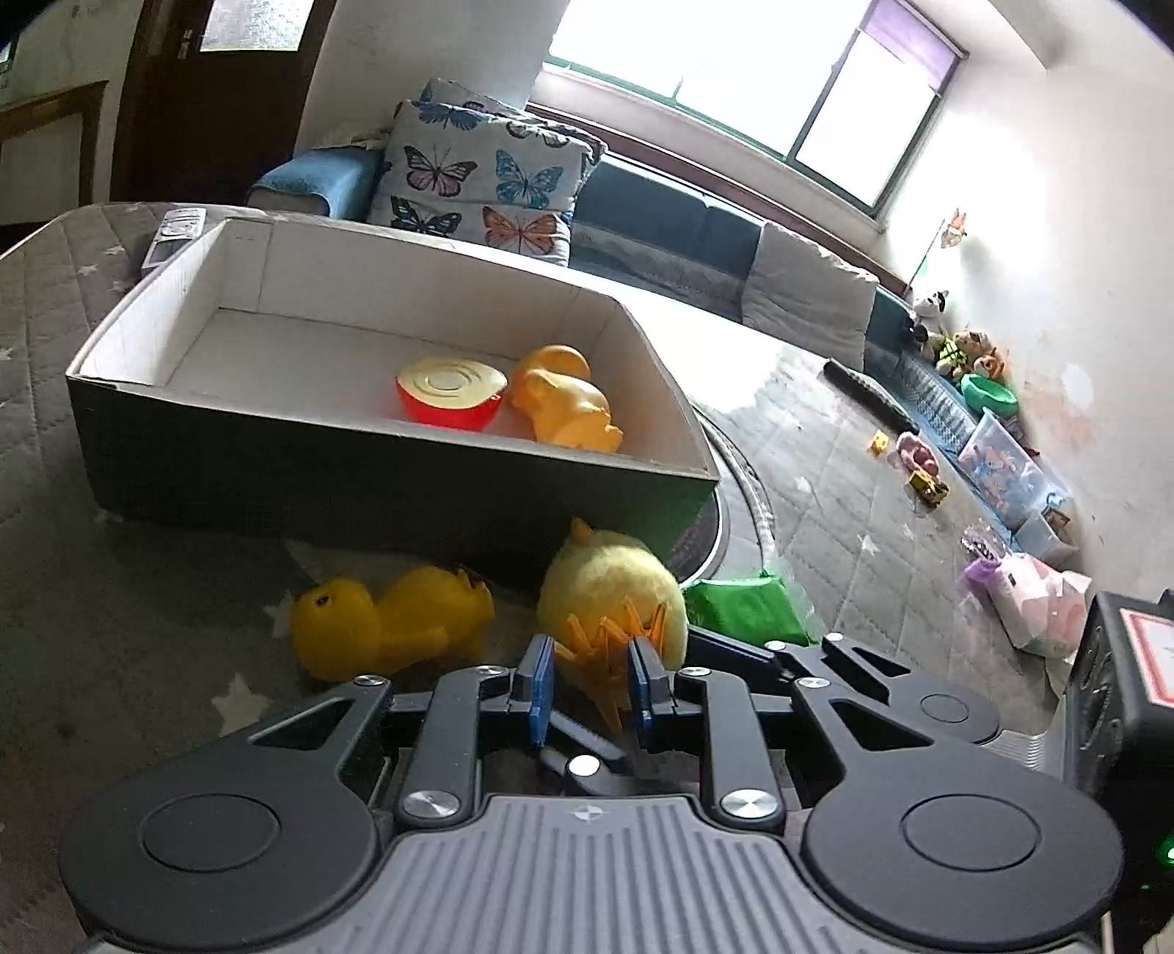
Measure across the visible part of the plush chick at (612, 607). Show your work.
Actual span ≈ 4.5 cm
Edge pixels: (562, 663), (657, 559)
Span in the image = √((657 - 562)² + (663 - 559)²) = 141 px
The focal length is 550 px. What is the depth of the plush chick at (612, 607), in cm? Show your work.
Depth = focal length · actual span / span in the image = 550 · 4.5 / 141 = 17.6 cm
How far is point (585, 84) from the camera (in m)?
1.853
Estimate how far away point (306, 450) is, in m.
0.169
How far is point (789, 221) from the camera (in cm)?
211.3
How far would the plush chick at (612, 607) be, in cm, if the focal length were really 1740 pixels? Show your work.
Depth = focal length · actual span / span in the image = 1740 · 4.5 / 141 = 55.5 cm
